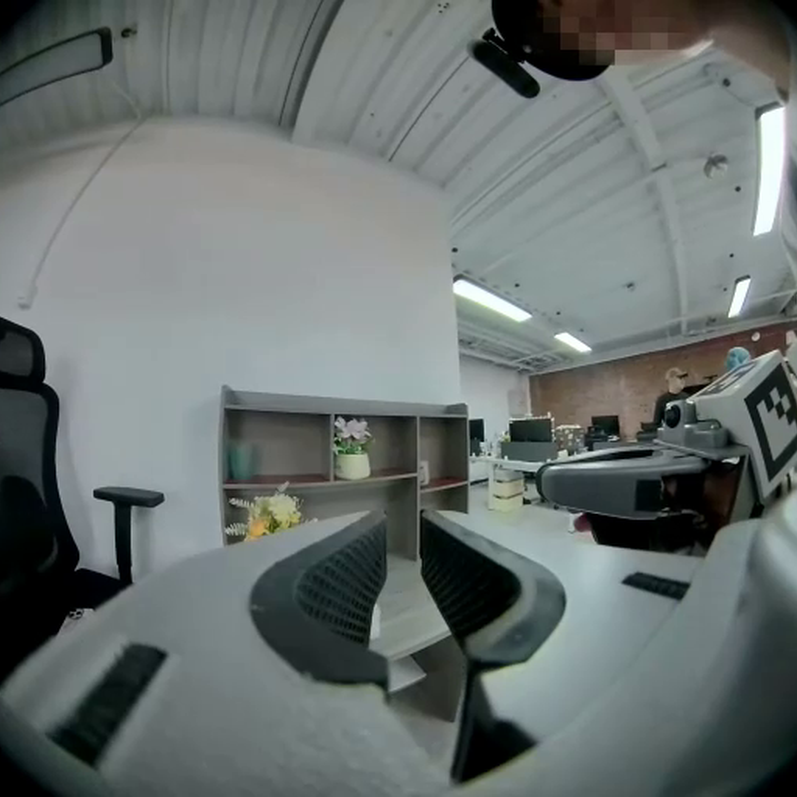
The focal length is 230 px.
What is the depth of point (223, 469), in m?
0.522
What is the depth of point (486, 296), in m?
2.046
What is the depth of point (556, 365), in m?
4.539
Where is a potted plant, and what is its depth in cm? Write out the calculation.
Location: (354, 436)
Opposite edges: (349, 480), (355, 419)
Size in pixels = √((355 − 349)² + (480 − 419)²) = 61 px
Physical size ≈ 18.7 cm
Depth = focal length × physical size ÷ size in pixels = 230 × 18.7 ÷ 61 = 70.5 cm
